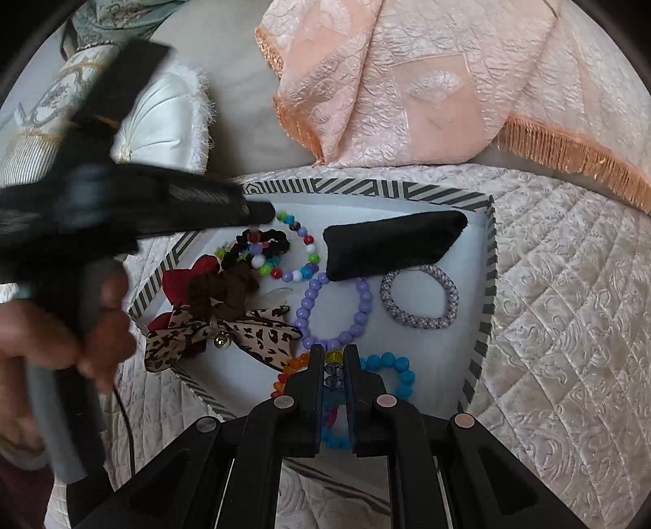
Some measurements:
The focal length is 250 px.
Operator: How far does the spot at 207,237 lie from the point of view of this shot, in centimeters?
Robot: 31.1 cm.
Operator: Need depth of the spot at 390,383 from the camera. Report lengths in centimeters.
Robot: 14.4 cm.
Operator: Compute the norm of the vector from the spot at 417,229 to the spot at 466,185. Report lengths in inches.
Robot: 5.7 in.
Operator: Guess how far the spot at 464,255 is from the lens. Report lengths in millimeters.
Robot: 181 mm.
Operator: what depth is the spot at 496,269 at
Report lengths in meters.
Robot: 0.129 m.
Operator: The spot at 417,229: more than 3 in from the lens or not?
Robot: Yes.
